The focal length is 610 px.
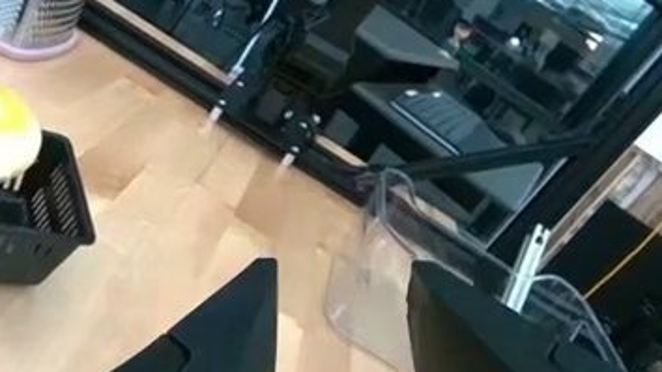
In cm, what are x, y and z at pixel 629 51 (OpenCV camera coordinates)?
(176.1, -80.2, 371.4)

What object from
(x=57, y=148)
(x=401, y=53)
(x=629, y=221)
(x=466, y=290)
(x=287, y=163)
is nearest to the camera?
(x=466, y=290)

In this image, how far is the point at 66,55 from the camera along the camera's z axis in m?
0.651

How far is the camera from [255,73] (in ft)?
2.836

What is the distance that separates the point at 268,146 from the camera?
30.45 inches

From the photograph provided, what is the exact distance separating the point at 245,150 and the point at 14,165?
42.5cm

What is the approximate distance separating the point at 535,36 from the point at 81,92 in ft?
11.744

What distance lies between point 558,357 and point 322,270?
0.541 meters

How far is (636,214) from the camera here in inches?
142.17

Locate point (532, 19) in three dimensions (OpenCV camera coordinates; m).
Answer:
(1.199, -1.003, 3.724)

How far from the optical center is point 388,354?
551 mm

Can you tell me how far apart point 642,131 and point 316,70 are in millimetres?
390

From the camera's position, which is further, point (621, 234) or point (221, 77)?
point (621, 234)

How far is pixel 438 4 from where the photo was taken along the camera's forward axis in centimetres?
373.4

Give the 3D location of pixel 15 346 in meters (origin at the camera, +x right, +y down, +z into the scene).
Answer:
(-0.175, 0.089, 0.323)

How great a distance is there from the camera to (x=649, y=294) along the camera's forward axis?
3707 millimetres

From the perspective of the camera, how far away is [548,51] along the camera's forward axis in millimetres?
3780

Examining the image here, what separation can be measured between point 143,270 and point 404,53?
2.857ft

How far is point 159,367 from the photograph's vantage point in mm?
64

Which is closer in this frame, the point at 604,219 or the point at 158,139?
the point at 158,139

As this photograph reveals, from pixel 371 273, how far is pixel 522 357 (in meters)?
0.604

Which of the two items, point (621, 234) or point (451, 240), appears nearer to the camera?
point (451, 240)

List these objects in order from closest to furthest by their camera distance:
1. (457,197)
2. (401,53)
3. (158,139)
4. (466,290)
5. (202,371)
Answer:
(202,371) < (466,290) < (158,139) < (457,197) < (401,53)
